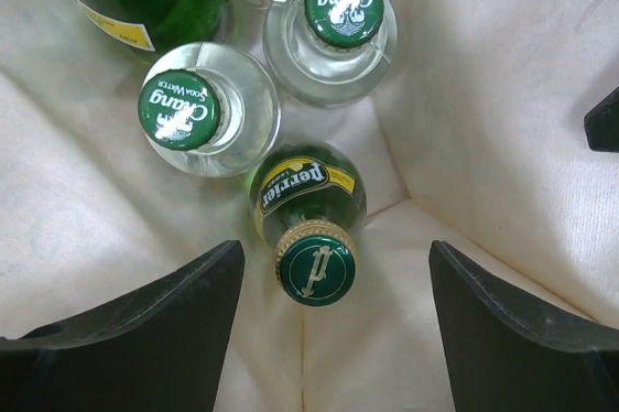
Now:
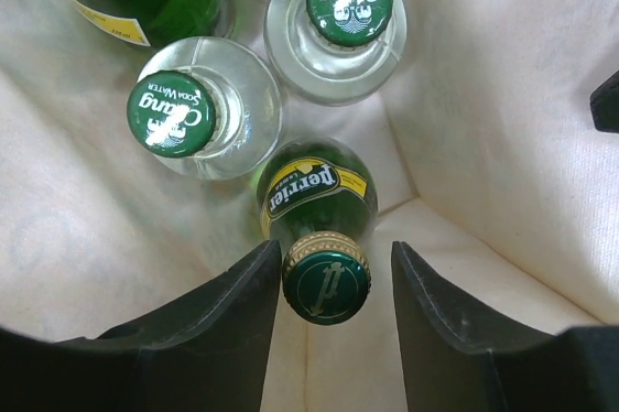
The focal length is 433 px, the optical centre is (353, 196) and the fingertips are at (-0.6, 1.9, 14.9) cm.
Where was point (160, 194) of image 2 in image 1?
[158, 196]
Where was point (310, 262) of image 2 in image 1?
[300, 246]
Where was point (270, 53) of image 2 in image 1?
[269, 58]
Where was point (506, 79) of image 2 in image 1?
[487, 83]
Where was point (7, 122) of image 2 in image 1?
[19, 127]
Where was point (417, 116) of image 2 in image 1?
[407, 120]
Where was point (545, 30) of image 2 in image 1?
[521, 37]
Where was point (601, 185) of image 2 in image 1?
[572, 178]
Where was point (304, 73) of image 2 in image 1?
[301, 75]
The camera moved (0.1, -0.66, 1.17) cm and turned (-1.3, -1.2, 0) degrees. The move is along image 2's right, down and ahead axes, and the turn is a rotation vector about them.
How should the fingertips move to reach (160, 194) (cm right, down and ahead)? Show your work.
Match in image 1: (158, 196)
Lens distortion: small
Without the rotation = (158, 196) rotated by (1.3, 1.2, 0) degrees = (169, 186)
Shift in x = 169 - 160 = 9 px, too small to triangulate
Depth ≈ 19.6 cm
Right of the camera = (x - centre x) * depth / focal length = (160 - 353) * 19.6 / 433 = -8.7 cm
Down from the camera = (y - centre y) * depth / focal length = (194 - 196) * 19.6 / 433 = -0.1 cm
Offset = (right, down, depth) - fingertips = (-8.7, -0.1, 19.6) - (-0.6, 1.9, 14.9) = (-8.1, -2.0, 4.7) cm
Between the fingers? no
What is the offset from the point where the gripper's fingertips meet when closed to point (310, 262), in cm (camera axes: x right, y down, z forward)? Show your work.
Match in image 1: (300, 246)
Lens distortion: small
Without the rotation = (300, 246) rotated by (1.3, 1.2, 0) degrees = (309, 236)
Shift in y = 236 - 262 = -26 px
Pixels from centre = 236 - 196 = 40 px
Depth = (focal length * move down - pixels from centre * move ahead) / shift = (433 * (-0.66) - 40 * 1.17) / (-26) = (-285.78 - 46.8) / (-26) = -332.58 / (-26) = 12.8 cm
Right of the camera = (x - centre x) * depth / focal length = (310 - 353) * 12.8 / 433 = -1.3 cm
Down from the camera = (y - centre y) * depth / focal length = (262 - 196) * 12.8 / 433 = 2.0 cm
Offset = (right, down, depth) - fingertips = (-1.3, 2.0, 12.8) - (-0.6, 1.9, 14.9) = (-0.7, 0.1, -2.1) cm
Between the fingers? maybe
